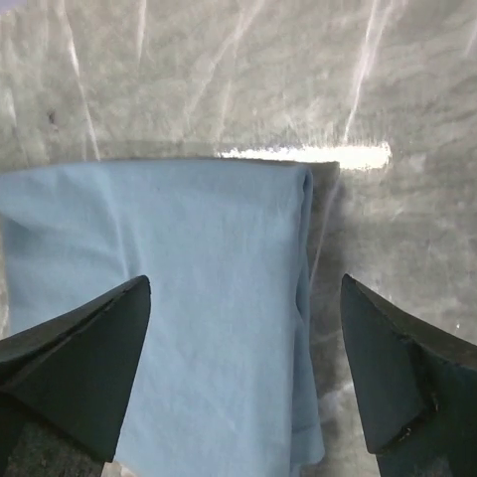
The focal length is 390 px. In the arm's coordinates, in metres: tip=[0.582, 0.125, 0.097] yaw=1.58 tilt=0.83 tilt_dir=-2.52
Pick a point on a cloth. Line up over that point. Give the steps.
Cloth: at (224, 404)
Going straight down, the gripper lands at: (305, 253)
Offset right in the image: about -0.047 m
Offset up in the image: about -0.100 m
Image right, in the arm's axes = (cos(yaw), sin(yaw)) = (cos(1.58), sin(1.58)) = (-0.009, 1.000)
Image up, in the arm's axes = (-sin(yaw), cos(yaw)) = (-1.000, -0.009)
Move = offset right * image right + offset up * image up = -0.047 * (-0.009, 1.000) + (-0.100) * (-1.000, -0.009) = (0.100, -0.046) m
New position = tip + move = (0.582, 0.125) + (0.100, -0.046) = (0.682, 0.079) m
Distance to move = sqrt(0.100^2 + (-0.046)^2) = 0.110 m
Already lined up (within 0.02 m)? 0.110 >= 0.02, so no
